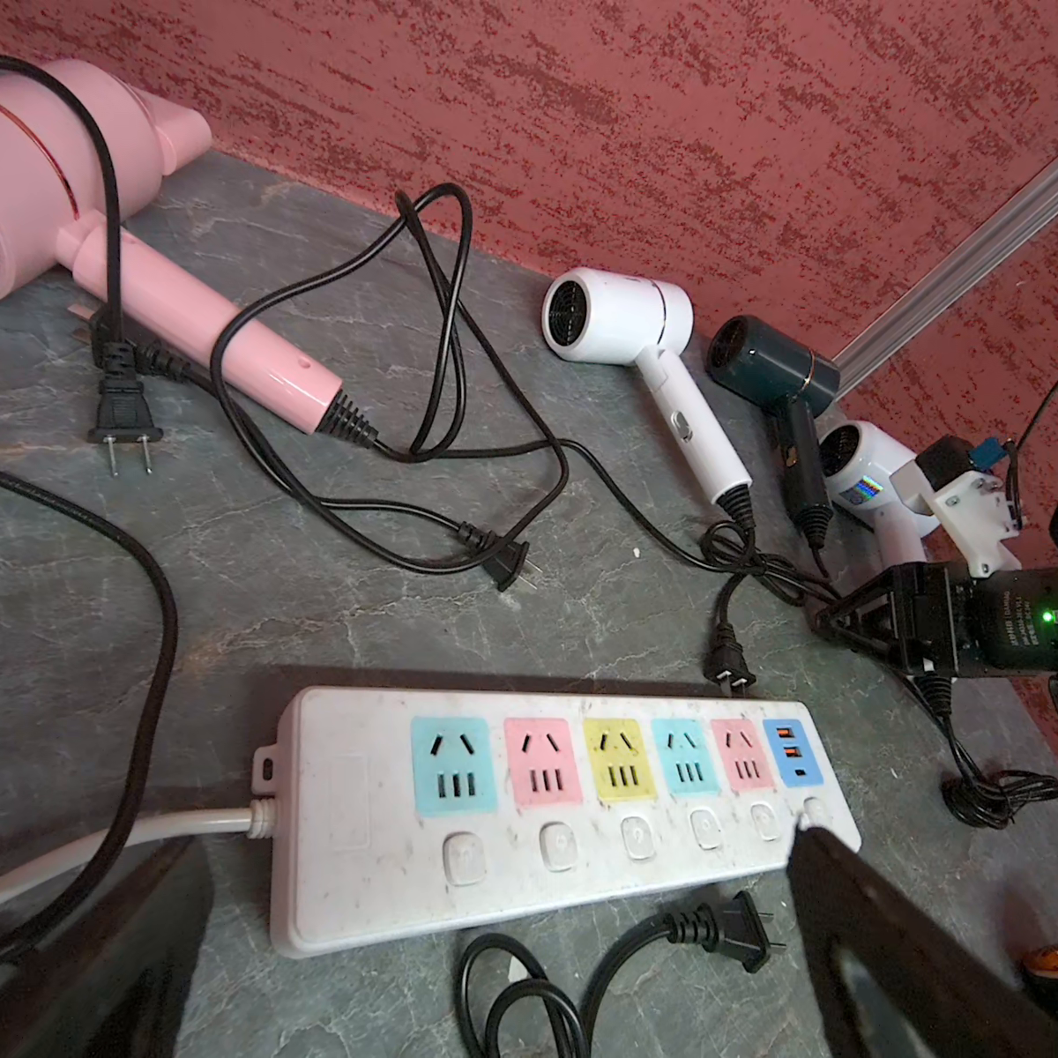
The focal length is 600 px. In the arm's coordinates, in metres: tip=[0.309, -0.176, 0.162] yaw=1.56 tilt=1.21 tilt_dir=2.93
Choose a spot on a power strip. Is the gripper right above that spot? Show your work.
Power strip: at (460, 809)
Spot straight below the gripper: (301, 949)
Error right in the image ~ 0.051 m
Error up in the image ~ 0.044 m
Image right, in the arm's axes = (cos(yaw), sin(yaw)) = (cos(1.56), sin(1.56)) = (0.011, 1.000)
Image up, in the arm's axes = (-sin(yaw), cos(yaw)) = (-1.000, 0.011)
Move = error right * image right + error up * image up = 0.051 * (0.011, 1.000) + 0.044 * (-1.000, 0.011) = (-0.043, 0.051) m
New position = tip + move = (0.309, -0.176) + (-0.043, 0.051) = (0.266, -0.125) m
Length of the move = sqrt((-0.043)**2 + 0.051**2) = 0.067 m
Lined up (within 0.02 m)? 0.067 >= 0.02, so no
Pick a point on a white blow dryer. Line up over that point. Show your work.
White blow dryer: at (613, 317)
Spot straight below the gripper: (301, 949)
Error right in the image ~ 0.148 m
Error up in the image ~ 0.379 m
Image right, in the arm's axes = (cos(yaw), sin(yaw)) = (cos(1.56), sin(1.56)) = (0.011, 1.000)
Image up, in the arm's axes = (-sin(yaw), cos(yaw)) = (-1.000, 0.011)
Move = error right * image right + error up * image up = 0.148 * (0.011, 1.000) + 0.379 * (-1.000, 0.011) = (-0.377, 0.152) m
New position = tip + move = (0.309, -0.176) + (-0.377, 0.152) = (-0.068, -0.024) m
Length of the move = sqrt((-0.377)**2 + 0.152**2) = 0.406 m
Already lined up (within 0.02 m)? 0.406 >= 0.02, so no
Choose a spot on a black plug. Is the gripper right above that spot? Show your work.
Black plug: at (725, 931)
Spot straight below the gripper: (301, 949)
Error right in the image ~ 0.190 m
Error up in the image ~ 0.017 m
Image right, in the arm's axes = (cos(yaw), sin(yaw)) = (cos(1.56), sin(1.56)) = (0.011, 1.000)
Image up, in the arm's axes = (-sin(yaw), cos(yaw)) = (-1.000, 0.011)
Move = error right * image right + error up * image up = 0.190 * (0.011, 1.000) + 0.017 * (-1.000, 0.011) = (-0.015, 0.190) m
New position = tip + move = (0.309, -0.176) + (-0.015, 0.190) = (0.294, 0.014) m
Length of the move = sqrt((-0.015)**2 + 0.190**2) = 0.191 m
Lined up (within 0.02 m)? 0.191 >= 0.02, so no
